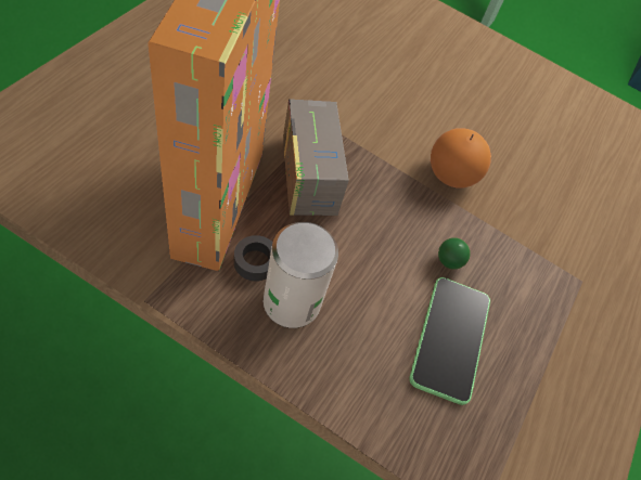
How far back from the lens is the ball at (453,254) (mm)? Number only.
711
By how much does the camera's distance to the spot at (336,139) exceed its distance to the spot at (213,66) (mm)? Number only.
291
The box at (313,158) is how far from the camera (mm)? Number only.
706
